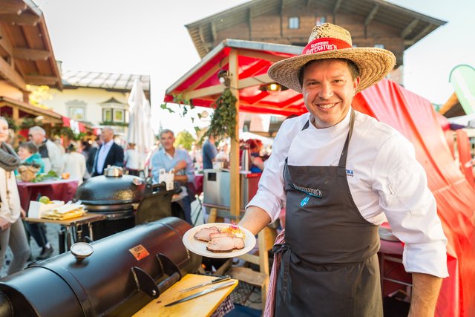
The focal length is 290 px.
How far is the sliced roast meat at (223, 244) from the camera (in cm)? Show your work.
Endpoints: (207, 245), (244, 243)
Physical span ≈ 17.8 cm
Span in the image = √((244 − 207)² + (245 − 243)²) = 37 px
Distance = focal length × physical span / span in the image = 290 × 17.8 / 37 = 139.5 cm
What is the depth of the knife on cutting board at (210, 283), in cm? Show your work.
Endpoints: (180, 291), (230, 277)
Physical span ≈ 34.5 cm
Span in the image = √((230 − 180)² + (291 − 277)²) = 52 px
Distance = focal length × physical span / span in the image = 290 × 34.5 / 52 = 192.4 cm
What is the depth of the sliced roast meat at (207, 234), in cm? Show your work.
Endpoints: (198, 240), (215, 226)
Physical span ≈ 11.4 cm
Span in the image = √((215 − 198)² + (240 − 226)²) = 22 px
Distance = focal length × physical span / span in the image = 290 × 11.4 / 22 = 150.3 cm
